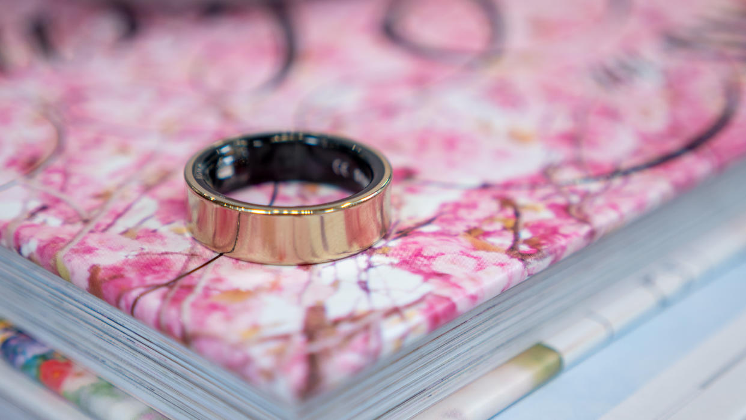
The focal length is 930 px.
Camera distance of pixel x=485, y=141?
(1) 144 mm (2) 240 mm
1
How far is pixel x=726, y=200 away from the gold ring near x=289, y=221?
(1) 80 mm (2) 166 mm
1
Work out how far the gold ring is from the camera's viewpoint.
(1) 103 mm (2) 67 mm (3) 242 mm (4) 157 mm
1
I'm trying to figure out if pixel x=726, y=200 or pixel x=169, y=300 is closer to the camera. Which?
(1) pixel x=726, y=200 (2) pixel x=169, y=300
2
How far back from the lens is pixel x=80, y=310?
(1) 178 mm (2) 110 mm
2
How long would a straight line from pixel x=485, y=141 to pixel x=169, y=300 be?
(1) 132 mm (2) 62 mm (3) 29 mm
2
